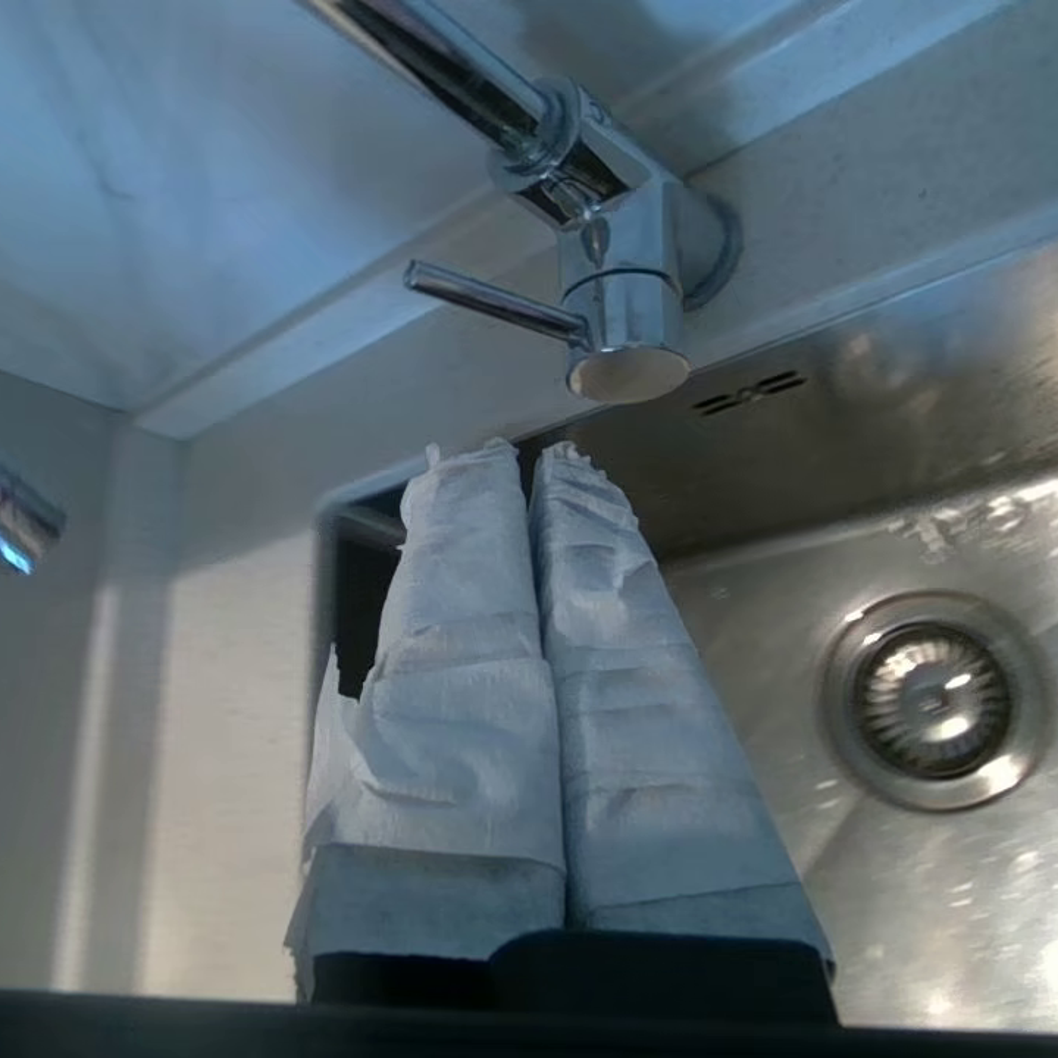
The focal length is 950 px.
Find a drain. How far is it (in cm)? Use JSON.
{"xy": [930, 673], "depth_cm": 51.8}
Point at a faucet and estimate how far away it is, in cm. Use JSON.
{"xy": [650, 244], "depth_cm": 34.2}
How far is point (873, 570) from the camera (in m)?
0.549
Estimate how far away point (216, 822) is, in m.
0.548
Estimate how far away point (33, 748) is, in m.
0.572
